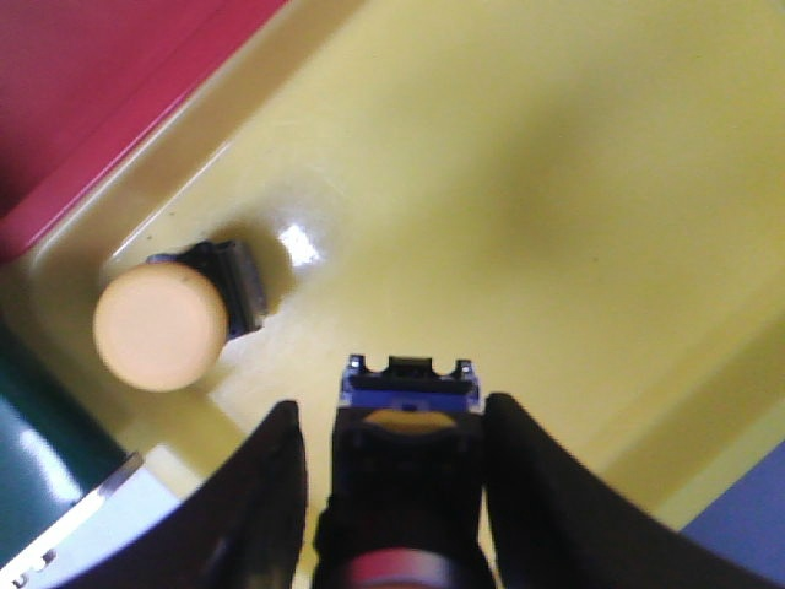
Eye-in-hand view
Operator: What's the camera's distance to the red tray at (93,70)?
Robot: 25 cm
Operator: For a 2 cm opening, is the yellow button at (160,322) narrow enough? (Y/N)
Robot: N
Operator: Who's closer to the camera, the yellow button at (160,322) or the yellow tray at (528,189)?
Robot: the yellow button
